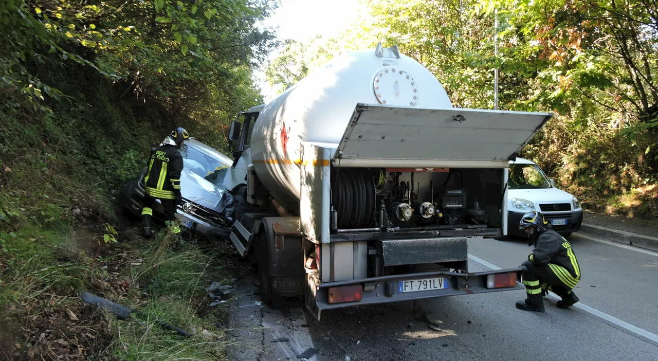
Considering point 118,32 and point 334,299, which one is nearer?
point 334,299

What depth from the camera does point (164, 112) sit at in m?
14.2

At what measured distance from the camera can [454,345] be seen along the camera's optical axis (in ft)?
13.0

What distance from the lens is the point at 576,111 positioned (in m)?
11.0

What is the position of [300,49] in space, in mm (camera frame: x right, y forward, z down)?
(-2550, 39719, -11692)

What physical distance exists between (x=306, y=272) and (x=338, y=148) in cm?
130

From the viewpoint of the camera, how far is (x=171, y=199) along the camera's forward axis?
6.24m

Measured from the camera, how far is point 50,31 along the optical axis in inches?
163

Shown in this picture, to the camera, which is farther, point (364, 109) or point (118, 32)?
point (118, 32)

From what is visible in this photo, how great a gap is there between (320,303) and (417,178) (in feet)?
5.80

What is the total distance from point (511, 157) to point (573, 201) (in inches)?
206

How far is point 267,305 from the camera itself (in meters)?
4.84

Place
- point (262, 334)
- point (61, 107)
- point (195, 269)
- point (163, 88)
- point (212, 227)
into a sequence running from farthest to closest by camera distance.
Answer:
point (163, 88)
point (61, 107)
point (212, 227)
point (195, 269)
point (262, 334)

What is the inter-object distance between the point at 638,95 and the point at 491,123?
895cm

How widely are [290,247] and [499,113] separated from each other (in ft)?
7.66

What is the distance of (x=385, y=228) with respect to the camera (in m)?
4.10

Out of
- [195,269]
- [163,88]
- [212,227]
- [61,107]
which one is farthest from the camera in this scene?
[163,88]

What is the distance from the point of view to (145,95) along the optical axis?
42.3 feet

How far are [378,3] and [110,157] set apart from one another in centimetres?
1101

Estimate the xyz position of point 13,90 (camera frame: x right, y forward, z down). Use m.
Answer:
(-3.39, 4.77, -0.97)

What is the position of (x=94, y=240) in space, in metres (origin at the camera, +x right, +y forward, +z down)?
(-2.80, 5.30, 0.71)

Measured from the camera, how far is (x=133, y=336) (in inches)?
128
